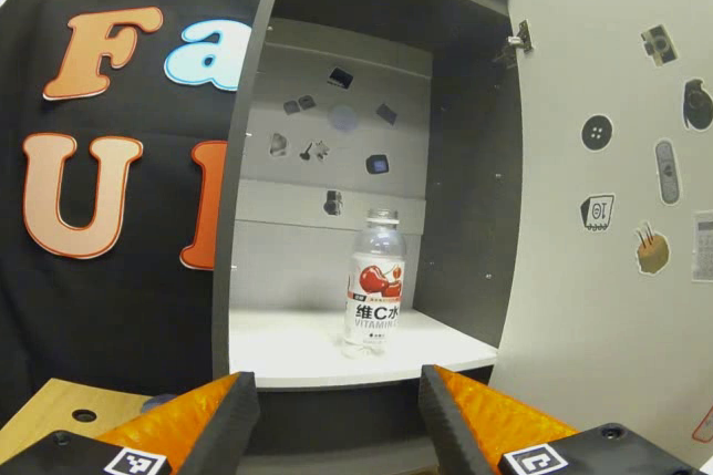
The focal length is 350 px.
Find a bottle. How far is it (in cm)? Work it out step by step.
Pixel: (378, 251)
Opposite edges: (348, 280), (401, 285)
Size in the image = sqrt((401 - 348)**2 + (285 - 280)**2) = 53 px
Actual size ~ 6.1 cm
Depth = focal length * actual size / size in the image = 350 * 6.1 / 53 = 40.3 cm
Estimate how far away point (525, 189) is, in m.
0.402
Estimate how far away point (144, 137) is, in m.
0.663
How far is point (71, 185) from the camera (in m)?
0.610
